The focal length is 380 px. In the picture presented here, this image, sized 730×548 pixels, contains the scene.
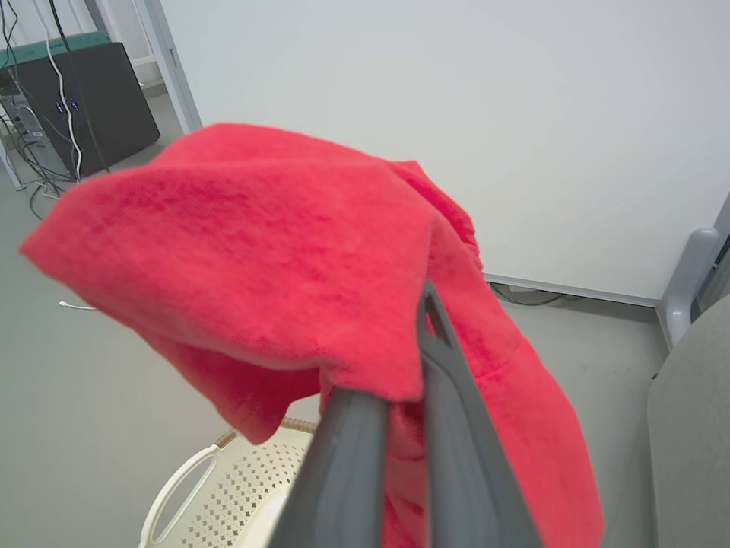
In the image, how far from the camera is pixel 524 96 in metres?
0.524

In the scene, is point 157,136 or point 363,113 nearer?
point 363,113

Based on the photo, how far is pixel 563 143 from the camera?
0.541 meters

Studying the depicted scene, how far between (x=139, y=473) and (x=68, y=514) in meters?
0.103

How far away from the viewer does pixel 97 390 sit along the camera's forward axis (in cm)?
76.5

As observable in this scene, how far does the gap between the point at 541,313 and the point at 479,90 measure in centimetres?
46.7

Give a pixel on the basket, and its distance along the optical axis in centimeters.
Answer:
(230, 472), 47.6 centimeters

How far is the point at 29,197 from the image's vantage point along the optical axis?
159.6 cm

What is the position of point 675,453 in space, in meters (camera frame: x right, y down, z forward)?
(0.314, 0.183, 0.334)

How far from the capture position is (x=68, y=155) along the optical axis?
158.6 centimetres

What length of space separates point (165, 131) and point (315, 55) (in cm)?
187.6

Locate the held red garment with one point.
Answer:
(252, 243)

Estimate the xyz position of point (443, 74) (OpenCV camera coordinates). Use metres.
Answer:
(0.120, -0.307, 0.556)

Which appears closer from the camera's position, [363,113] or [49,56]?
[363,113]

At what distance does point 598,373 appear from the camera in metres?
0.625

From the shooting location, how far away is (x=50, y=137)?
1.509 meters

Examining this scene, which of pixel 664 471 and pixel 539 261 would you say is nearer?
pixel 664 471

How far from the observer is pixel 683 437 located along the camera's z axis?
0.326 m

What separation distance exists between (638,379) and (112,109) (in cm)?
226.4
